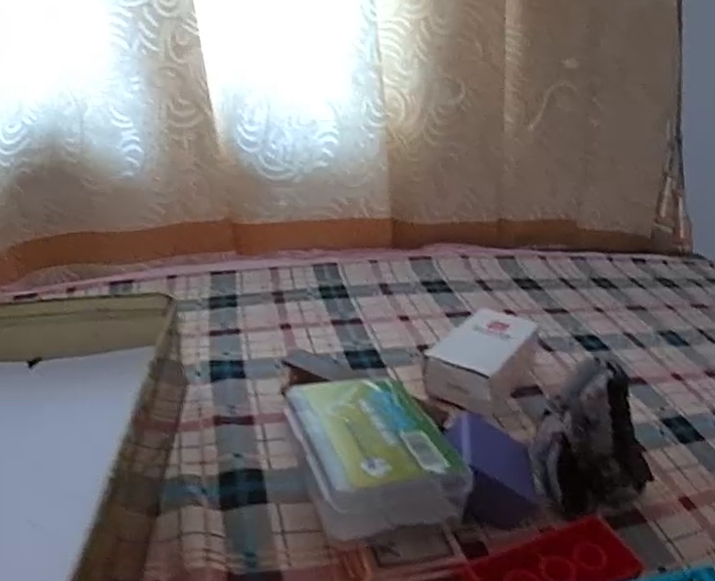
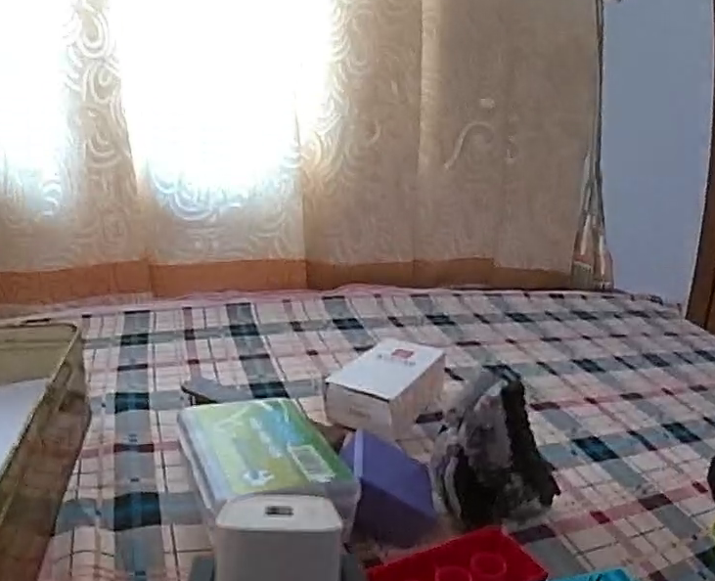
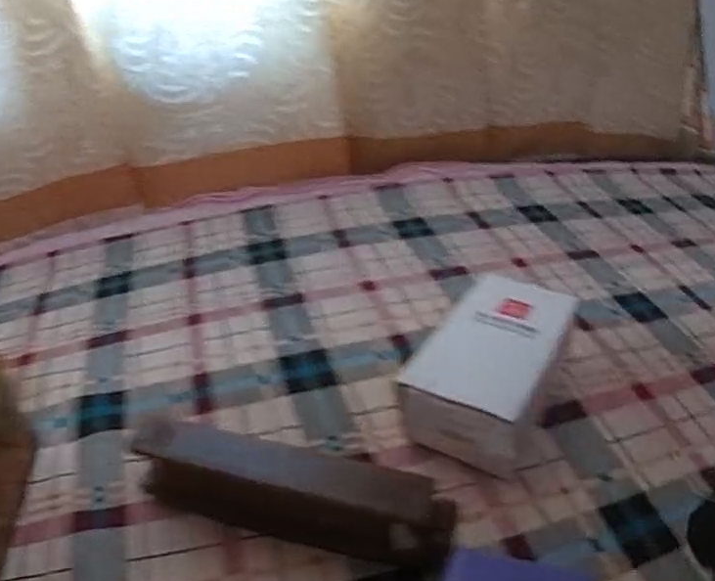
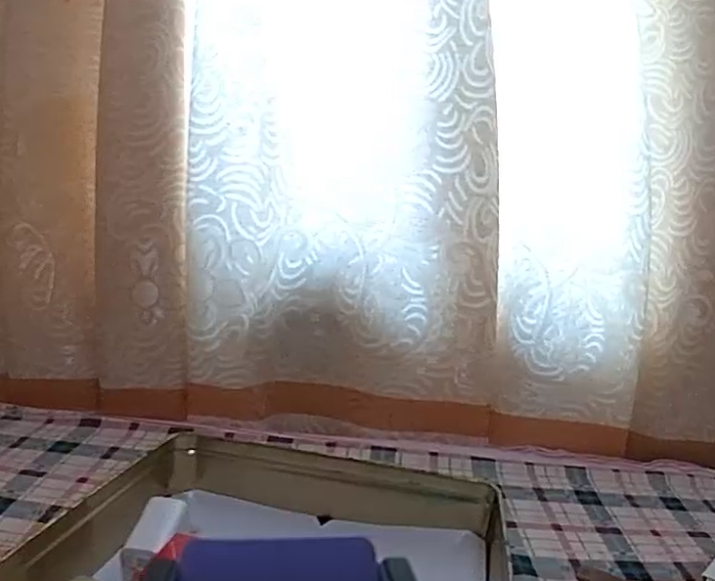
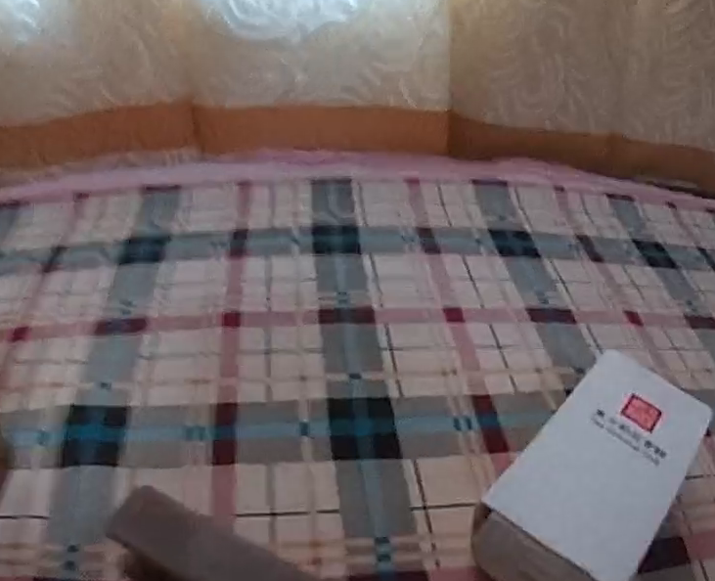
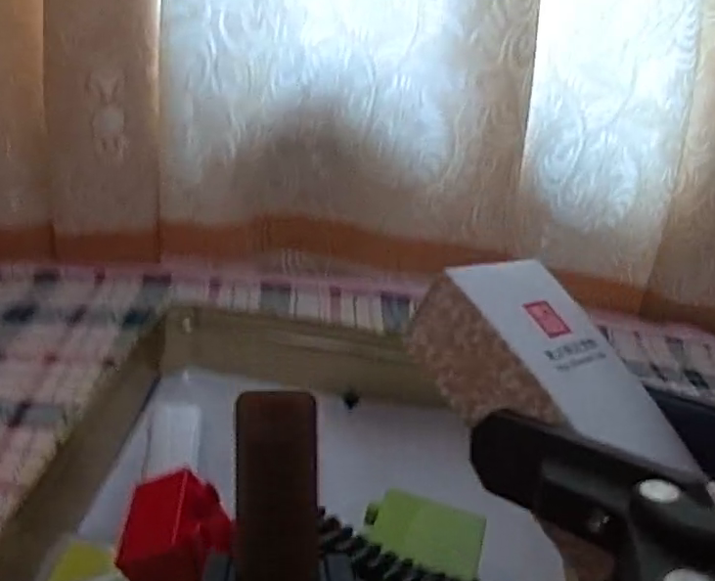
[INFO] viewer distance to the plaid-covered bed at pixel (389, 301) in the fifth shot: 23.1 centimetres
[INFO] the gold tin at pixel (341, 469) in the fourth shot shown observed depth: 33.6 centimetres
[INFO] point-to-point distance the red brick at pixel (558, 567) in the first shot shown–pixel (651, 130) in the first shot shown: 54.3 centimetres
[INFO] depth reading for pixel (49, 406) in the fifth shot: 17.4 centimetres
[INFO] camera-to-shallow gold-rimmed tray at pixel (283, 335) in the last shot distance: 29.1 centimetres
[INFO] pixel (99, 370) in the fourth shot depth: 50.6 centimetres
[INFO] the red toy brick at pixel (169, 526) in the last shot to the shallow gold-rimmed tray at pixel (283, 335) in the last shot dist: 15.9 centimetres
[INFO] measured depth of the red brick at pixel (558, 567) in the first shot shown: 18.5 centimetres
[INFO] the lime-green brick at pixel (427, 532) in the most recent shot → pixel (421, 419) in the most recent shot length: 10.5 centimetres
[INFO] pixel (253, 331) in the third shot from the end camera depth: 51.3 centimetres
